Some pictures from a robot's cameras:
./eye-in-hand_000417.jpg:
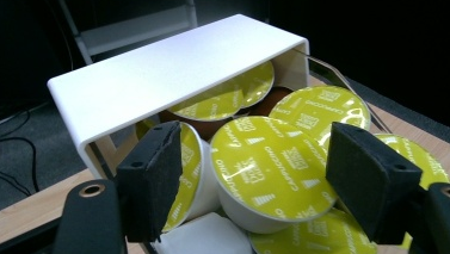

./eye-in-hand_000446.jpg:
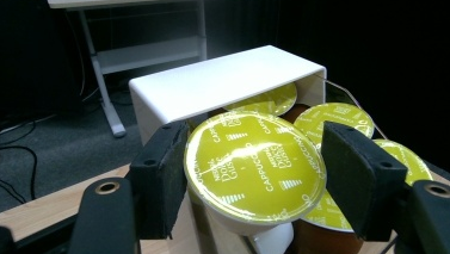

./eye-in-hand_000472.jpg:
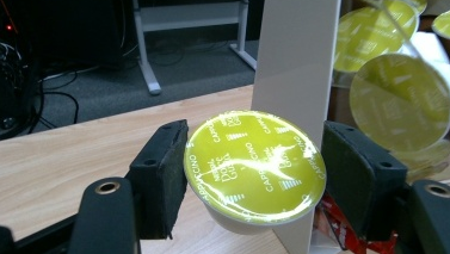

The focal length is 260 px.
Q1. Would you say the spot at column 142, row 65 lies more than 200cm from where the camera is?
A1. nope

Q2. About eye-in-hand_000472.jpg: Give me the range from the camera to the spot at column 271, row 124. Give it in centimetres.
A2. 10.2

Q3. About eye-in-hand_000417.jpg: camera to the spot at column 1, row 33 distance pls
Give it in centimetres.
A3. 118.6

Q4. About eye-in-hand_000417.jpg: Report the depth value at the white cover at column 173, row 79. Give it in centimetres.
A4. 13.1

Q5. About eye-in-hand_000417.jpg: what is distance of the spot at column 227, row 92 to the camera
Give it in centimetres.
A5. 14.7

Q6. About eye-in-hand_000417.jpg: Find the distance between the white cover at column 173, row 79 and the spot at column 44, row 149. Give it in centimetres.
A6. 152.3

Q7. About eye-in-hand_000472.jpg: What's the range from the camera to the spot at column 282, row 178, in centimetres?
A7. 8.5

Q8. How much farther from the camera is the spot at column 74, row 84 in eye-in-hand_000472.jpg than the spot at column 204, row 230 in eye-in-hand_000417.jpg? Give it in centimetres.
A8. 147.1

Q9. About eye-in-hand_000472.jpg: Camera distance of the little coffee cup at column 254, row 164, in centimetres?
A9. 8.9

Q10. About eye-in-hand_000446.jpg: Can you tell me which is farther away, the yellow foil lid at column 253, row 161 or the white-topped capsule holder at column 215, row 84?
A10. white-topped capsule holder

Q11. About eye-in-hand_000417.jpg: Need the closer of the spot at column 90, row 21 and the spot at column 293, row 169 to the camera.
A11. spot at column 293, row 169

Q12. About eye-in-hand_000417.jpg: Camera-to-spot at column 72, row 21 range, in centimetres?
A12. 137.3

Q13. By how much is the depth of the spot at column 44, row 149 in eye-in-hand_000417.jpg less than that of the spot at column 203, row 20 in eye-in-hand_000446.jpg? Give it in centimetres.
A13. 44.4

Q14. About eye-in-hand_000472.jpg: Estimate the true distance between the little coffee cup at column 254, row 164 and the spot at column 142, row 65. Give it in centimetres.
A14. 176.7

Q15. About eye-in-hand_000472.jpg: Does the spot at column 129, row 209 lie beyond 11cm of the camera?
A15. nope

